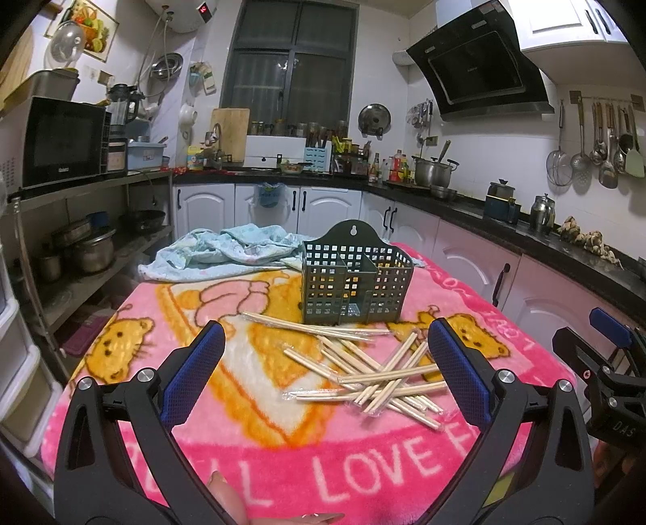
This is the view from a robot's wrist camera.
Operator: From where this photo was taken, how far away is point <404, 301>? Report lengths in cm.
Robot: Around 48.9 centimetres.
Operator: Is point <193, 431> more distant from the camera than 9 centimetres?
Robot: Yes.
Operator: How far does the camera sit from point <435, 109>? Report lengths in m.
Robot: About 1.554 metres.
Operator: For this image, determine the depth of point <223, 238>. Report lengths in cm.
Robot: Approximately 64.2 centimetres.
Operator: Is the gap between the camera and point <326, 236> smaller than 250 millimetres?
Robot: No.
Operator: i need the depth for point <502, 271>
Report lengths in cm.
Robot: Around 53.3 centimetres.
